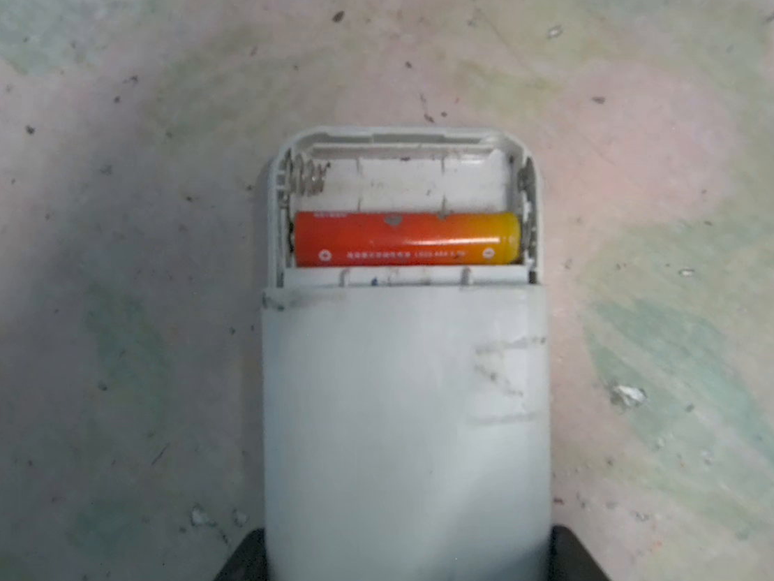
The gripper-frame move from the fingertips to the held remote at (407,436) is 0.0 inches to the right, 1.0 inches up and 0.1 inches forward.
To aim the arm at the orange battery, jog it 0.1 inches to the right and 2.1 inches up.
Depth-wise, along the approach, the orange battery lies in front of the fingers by 1.0 inches.
